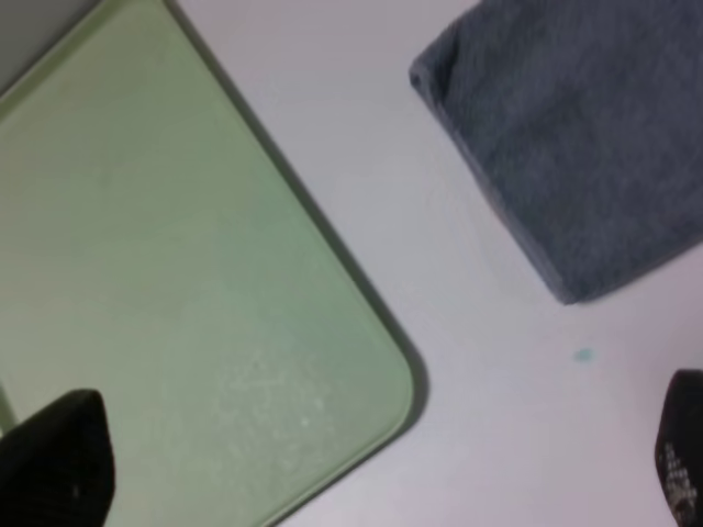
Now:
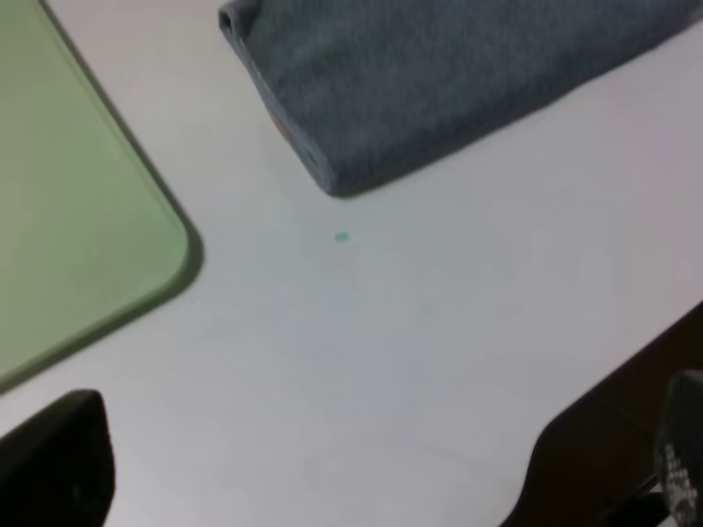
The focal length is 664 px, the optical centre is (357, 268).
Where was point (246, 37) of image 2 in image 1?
[445, 98]
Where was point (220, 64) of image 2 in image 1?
[415, 125]
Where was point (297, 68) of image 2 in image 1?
[510, 133]
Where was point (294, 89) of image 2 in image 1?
[510, 163]
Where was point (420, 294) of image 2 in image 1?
hidden
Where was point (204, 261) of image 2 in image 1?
[430, 388]
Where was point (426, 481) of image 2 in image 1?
out of view
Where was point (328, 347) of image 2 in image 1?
[580, 498]
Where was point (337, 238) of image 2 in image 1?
[579, 357]
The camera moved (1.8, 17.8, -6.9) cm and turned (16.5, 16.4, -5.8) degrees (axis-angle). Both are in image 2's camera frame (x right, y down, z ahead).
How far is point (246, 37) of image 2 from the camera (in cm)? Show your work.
Match in image 1: (445, 98)
Lens distortion: small
With the camera's turn undone = (445, 98) rotated by (-16.5, -16.4, 5.8) degrees = (260, 293)
Shift in y = 293 - 37 = 256 px
Pixels from centre = 293 - 268 = 25 px
Depth = (focal length * move down - pixels from centre * move ahead) / shift = (664 * 17.8 - 25 * (-6.9)) / 256 = (11819.2 - (-172.5)) / 256 = 11991.7 / 256 = 46.8 cm
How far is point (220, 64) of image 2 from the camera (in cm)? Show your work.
Match in image 1: (415, 125)
Lens distortion: small
With the camera's turn undone = (415, 125) rotated by (-16.5, -16.4, 5.8) degrees = (227, 316)
Shift in y = 316 - 64 = 252 px
Pixels from centre = 316 - 268 = 48 px
Depth = (focal length * move down - pixels from centre * move ahead) / shift = (664 * 17.8 - 48 * (-6.9)) / 252 = (11819.2 - (-331.2)) / 252 = 12150.4 / 252 = 48.2 cm
